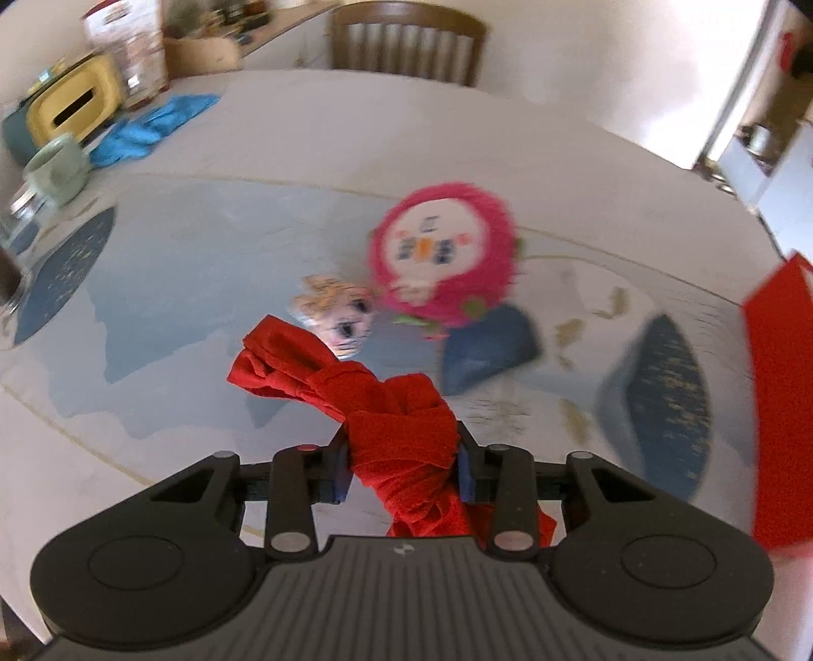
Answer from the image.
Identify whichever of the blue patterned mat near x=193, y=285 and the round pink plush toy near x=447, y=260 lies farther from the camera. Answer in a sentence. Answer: Of the blue patterned mat near x=193, y=285 and the round pink plush toy near x=447, y=260, the one farther from the camera is the blue patterned mat.
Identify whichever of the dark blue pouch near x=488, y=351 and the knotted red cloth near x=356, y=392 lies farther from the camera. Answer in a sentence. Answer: Of the dark blue pouch near x=488, y=351 and the knotted red cloth near x=356, y=392, the one farther from the camera is the dark blue pouch.
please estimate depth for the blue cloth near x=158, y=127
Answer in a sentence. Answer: Along the camera's viewing axis, the blue cloth near x=158, y=127 is 38.3 centimeters out.
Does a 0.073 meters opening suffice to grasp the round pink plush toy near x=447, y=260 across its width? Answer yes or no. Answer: No
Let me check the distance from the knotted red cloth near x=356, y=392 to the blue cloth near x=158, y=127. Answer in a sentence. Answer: The distance from the knotted red cloth near x=356, y=392 to the blue cloth near x=158, y=127 is 50.9 centimeters.
